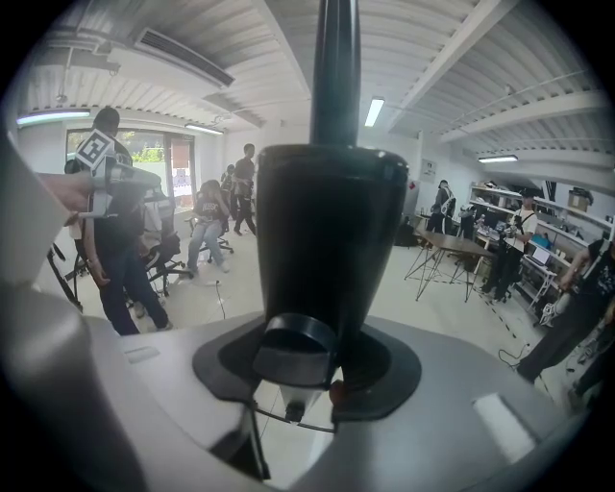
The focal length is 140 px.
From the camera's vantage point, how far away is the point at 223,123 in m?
3.13

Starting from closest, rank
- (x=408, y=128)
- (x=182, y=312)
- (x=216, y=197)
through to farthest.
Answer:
1. (x=182, y=312)
2. (x=216, y=197)
3. (x=408, y=128)

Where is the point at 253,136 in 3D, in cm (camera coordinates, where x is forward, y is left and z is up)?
(357.5, 162.6, 299.9)

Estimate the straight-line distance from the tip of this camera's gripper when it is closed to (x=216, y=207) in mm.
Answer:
2259

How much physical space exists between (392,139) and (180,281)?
4.99m

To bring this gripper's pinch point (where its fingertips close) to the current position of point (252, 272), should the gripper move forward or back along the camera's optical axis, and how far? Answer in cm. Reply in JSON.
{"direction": "forward", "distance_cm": 165.8}

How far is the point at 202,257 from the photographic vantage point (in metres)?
1.96

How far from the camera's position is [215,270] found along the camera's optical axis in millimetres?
1700

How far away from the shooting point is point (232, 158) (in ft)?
12.79

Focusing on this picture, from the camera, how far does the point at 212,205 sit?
6.033ft

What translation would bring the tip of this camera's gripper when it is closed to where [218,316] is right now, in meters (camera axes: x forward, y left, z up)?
(0.979, 0.798, -0.634)

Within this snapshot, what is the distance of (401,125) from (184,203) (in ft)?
20.36

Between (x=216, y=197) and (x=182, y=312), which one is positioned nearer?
(x=182, y=312)

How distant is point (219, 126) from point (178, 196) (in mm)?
2413

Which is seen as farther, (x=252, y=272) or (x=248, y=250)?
(x=248, y=250)

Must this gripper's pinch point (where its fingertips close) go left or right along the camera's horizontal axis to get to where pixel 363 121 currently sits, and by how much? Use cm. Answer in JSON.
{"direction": "right", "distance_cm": 132.7}

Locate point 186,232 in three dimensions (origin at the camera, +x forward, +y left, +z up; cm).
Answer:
(261.3, 264.9, 16.4)

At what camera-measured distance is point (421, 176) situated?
2.89 meters

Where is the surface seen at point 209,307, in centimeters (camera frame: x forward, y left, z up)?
(114.7, 94.9, -65.0)

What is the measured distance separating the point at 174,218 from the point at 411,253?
478.2cm

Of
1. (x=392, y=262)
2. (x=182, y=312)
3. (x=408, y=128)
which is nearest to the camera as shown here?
(x=182, y=312)

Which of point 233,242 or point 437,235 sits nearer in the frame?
point 437,235

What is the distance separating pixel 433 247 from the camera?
285.1 cm

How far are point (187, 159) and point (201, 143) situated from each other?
0.61 metres

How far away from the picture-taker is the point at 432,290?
1550 mm

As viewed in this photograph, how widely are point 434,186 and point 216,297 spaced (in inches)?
190.13

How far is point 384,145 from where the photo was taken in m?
3.03
